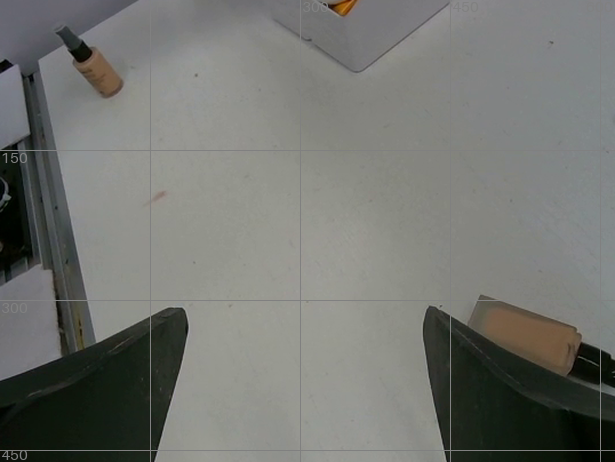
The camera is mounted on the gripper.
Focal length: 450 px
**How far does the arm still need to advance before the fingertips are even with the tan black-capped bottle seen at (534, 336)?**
71 mm

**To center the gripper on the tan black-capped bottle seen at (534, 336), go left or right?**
Right

